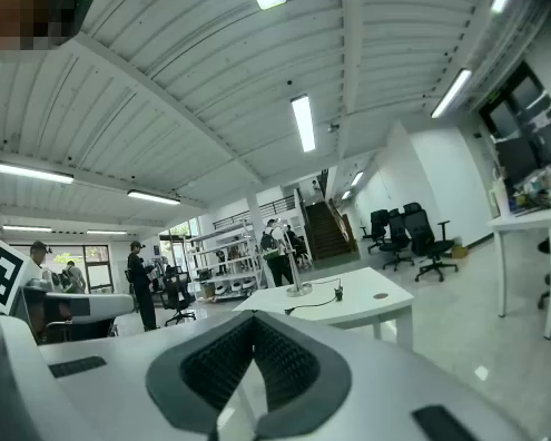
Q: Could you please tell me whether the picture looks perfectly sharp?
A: No, the picture looks somewhat soft and lacks fine detail.
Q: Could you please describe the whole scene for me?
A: This is a large room with a white ribbed ceiling, a pale shiny floor and several people standing around. There are white tables, black office chairs and a shelving unit, with a staircase further back. A dark gripper with textured inner surfaces fills the lower middle of the view.
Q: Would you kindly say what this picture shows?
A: It shows a wide-angle view of an indoor workspace with people, desks and office chairs, with part of a gripper in the foreground.
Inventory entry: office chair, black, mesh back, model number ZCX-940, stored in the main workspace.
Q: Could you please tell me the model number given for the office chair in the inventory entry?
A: The model number given is ZCX-940.
Q: Distance of the lamp seen at (296, 277) from the lens, in centimetres?
A: The depth is 92cm.
